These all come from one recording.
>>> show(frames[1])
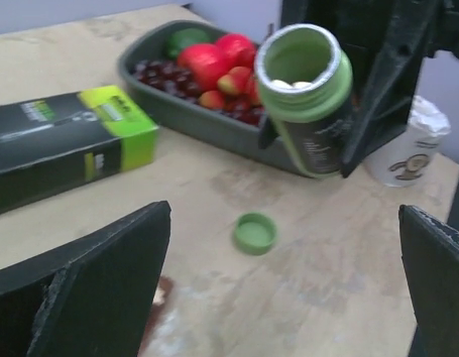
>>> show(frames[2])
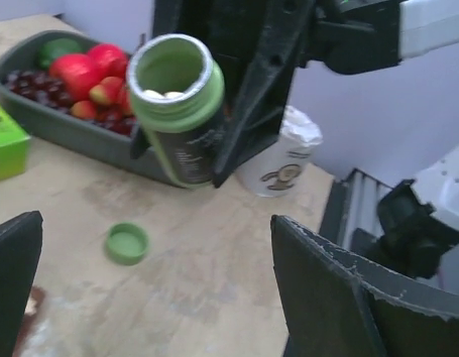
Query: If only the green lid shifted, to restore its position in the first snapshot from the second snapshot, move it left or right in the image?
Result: Right
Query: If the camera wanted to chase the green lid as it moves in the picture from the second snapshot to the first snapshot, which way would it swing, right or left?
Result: Right
